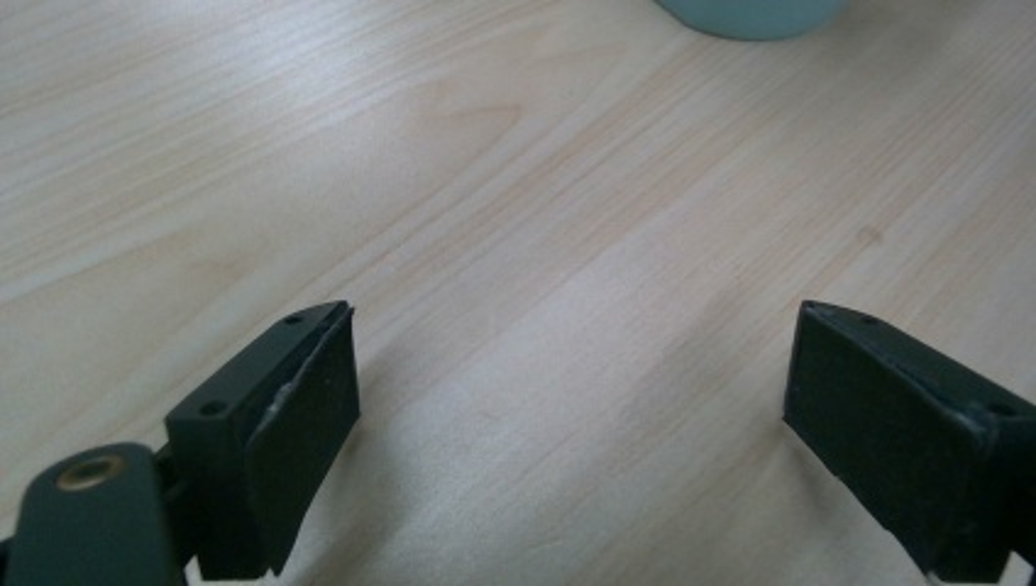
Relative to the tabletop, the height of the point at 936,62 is 0mm.
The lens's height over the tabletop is 106mm.
